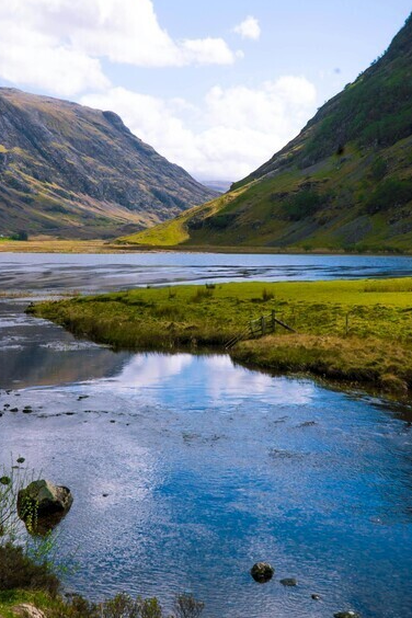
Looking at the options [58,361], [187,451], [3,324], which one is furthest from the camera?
[3,324]

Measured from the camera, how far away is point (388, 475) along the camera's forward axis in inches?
1171

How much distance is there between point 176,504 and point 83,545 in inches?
198

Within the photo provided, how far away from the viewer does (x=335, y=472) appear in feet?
98.6

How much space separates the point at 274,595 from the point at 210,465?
1131cm

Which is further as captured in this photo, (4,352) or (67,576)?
(4,352)

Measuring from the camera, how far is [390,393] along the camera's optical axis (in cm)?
4421

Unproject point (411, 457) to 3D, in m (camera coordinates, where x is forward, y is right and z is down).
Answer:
(31.75, 9.93, 7.19)

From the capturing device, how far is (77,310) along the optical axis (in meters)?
76.9

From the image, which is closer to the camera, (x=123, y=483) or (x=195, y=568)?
(x=195, y=568)

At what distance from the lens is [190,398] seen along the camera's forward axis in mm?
43025

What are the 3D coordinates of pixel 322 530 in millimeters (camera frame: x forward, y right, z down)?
(24058, 4243, 8181)

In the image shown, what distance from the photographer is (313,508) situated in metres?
25.9

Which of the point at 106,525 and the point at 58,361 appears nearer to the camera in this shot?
the point at 106,525

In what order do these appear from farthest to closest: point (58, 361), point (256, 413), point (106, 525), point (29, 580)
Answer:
point (58, 361) → point (256, 413) → point (106, 525) → point (29, 580)

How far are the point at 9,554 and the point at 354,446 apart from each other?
19.6m

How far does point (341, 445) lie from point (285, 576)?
13883 millimetres

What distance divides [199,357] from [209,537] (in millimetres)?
35246

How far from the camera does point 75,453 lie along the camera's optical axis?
103 ft

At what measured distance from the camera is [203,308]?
7335 centimetres

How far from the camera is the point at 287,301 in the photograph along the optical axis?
74.4m

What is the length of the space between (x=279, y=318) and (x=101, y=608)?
2003 inches

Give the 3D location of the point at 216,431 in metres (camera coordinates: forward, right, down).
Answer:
(35.81, 0.50, 6.91)
